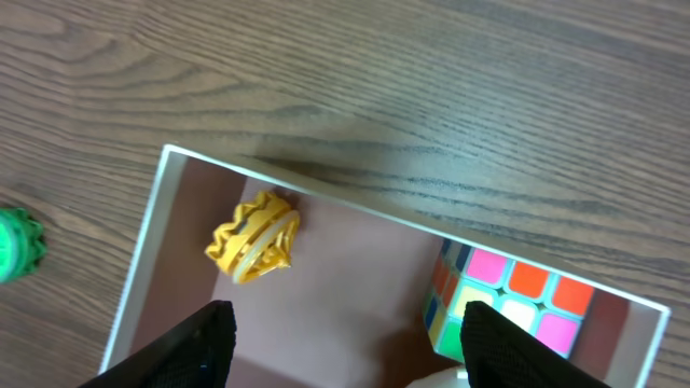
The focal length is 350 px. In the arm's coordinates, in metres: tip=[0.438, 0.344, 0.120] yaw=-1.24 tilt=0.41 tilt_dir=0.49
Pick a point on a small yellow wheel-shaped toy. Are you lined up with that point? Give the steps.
Small yellow wheel-shaped toy: at (250, 247)
Where the gripper would land: (356, 243)
Gap right in the picture ≈ -0.051 m
Gap up in the picture ≈ 0.005 m
Picture right, in the arm's axes = (cos(yaw), sin(yaw)) = (cos(-1.24), sin(-1.24)) = (0.325, -0.946)
Picture up, in the arm's axes = (-sin(yaw), cos(yaw)) = (0.946, 0.325)
Move = gap right × picture right + gap up × picture up = -0.051 × (0.325, -0.946) + 0.005 × (0.946, 0.325) = (-0.012, 0.050) m
Target = tip + move = (0.438, 0.344) + (-0.012, 0.050) = (0.426, 0.394) m
Distance to move = √((-0.012)² + 0.050²) = 0.051 m
Lined up (within 0.02 m)? 0.051 ≥ 0.02, so no
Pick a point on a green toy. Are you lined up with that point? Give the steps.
Green toy: at (23, 248)
Where the gripper would land: (356, 243)
Gap right in the picture ≈ -0.217 m
Gap up in the picture ≈ -0.006 m
Picture right, in the arm's axes = (cos(yaw), sin(yaw)) = (cos(-1.24), sin(-1.24)) = (0.325, -0.946)
Picture up, in the arm's axes = (-sin(yaw), cos(yaw)) = (0.946, 0.325)
Move = gap right × picture right + gap up × picture up = -0.217 × (0.325, -0.946) + (-0.006) × (0.946, 0.325) = (-0.076, 0.203) m
Target = tip + move = (0.438, 0.344) + (-0.076, 0.203) = (0.362, 0.547) m
Distance to move = √((-0.076)² + 0.203²) = 0.217 m
Lined up (within 0.02 m)? 0.217 ≥ 0.02, so no
